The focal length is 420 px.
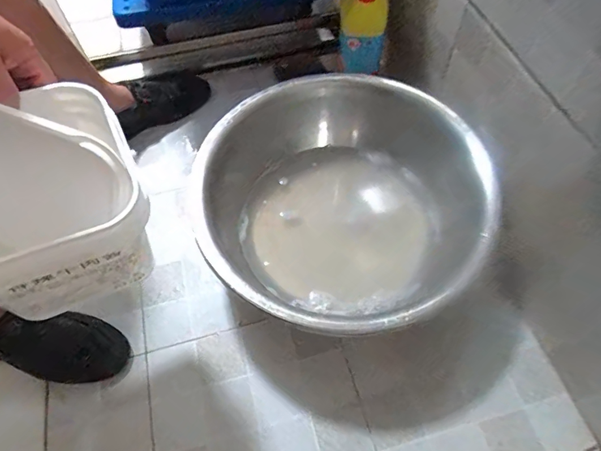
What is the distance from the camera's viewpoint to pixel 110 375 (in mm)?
642

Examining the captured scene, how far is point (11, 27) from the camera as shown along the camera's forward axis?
0.378 metres

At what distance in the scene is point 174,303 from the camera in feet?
2.310

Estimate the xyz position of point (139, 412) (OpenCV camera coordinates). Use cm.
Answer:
(-23.8, 27.6, 61.9)

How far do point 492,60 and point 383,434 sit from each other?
558 mm

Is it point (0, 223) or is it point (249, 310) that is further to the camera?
point (249, 310)

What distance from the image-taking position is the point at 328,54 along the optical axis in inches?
38.39

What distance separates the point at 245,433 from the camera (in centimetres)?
60.0

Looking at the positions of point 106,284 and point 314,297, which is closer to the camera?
point 106,284

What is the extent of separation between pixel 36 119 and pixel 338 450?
0.536 metres

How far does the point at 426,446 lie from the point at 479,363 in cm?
14.8

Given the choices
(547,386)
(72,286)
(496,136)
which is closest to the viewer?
(72,286)

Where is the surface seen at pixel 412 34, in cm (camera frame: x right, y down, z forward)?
(22.1, -37.7, 83.0)

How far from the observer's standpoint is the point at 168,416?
24.38 inches

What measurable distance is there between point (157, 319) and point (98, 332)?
0.088 metres

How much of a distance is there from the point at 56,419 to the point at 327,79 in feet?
2.250

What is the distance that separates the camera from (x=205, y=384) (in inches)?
25.15

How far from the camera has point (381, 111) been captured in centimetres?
81.9

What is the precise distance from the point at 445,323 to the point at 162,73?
0.775 metres

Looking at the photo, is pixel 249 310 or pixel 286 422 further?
pixel 249 310

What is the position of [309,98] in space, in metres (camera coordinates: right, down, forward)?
(0.017, -0.227, 0.753)

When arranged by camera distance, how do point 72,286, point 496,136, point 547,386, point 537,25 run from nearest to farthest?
point 72,286 → point 537,25 → point 547,386 → point 496,136

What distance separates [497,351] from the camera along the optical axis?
2.076ft
